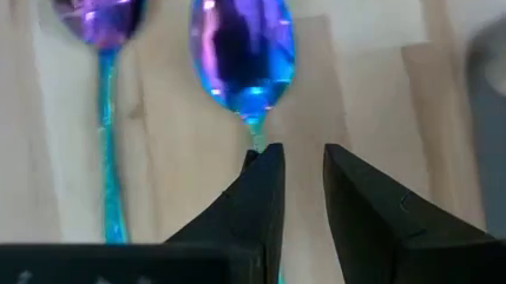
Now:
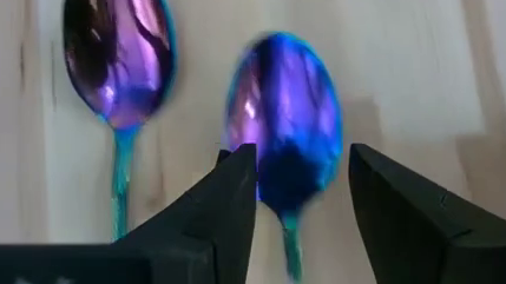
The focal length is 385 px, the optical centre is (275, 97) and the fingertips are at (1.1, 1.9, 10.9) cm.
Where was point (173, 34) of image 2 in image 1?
out of view
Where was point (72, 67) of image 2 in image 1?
out of view
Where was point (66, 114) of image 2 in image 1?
[53, 40]
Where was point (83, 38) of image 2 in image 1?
out of view
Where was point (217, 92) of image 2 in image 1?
[185, 12]
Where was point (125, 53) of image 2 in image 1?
out of view
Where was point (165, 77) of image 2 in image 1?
[138, 0]
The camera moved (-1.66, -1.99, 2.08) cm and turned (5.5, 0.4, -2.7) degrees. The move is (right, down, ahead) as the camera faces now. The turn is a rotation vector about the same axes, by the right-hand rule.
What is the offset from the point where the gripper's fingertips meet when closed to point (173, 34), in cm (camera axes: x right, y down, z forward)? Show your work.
Same point in image 1: out of view, so can't triangulate
Depth ~ 14.7 cm
Right of the camera = (x - centre x) * depth / focal length = (173 - 275) * 14.7 / 385 = -3.9 cm
Down from the camera = (y - centre y) * depth / focal length = (34 - 97) * 14.7 / 385 = -2.4 cm
Offset = (right, down, depth) - fingertips = (-3.9, -2.4, 14.7) - (1.1, 1.9, 10.9) = (-5.0, -4.3, 3.8) cm
Between the fingers? no
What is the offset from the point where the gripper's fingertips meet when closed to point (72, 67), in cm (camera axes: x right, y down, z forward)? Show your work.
Same point in image 1: out of view, so can't triangulate
Depth ~ 14.1 cm
Right of the camera = (x - centre x) * depth / focal length = (72 - 275) * 14.1 / 385 = -7.4 cm
Down from the camera = (y - centre y) * depth / focal length = (67 - 97) * 14.1 / 385 = -1.1 cm
Offset = (right, down, depth) - fingertips = (-7.4, -1.1, 14.1) - (1.1, 1.9, 10.9) = (-8.5, -3.0, 3.2) cm
Between the fingers? no
